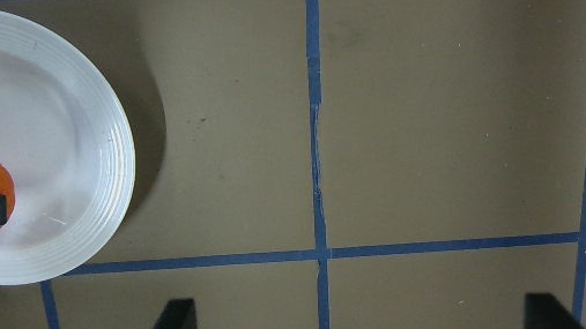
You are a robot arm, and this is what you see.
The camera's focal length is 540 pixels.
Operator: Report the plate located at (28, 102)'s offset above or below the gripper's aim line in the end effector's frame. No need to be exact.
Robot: It's 0.04 metres up.
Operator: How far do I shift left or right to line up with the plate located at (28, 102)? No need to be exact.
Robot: About 0.24 metres to the left, I think.
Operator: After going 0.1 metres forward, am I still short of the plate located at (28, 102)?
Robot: Yes
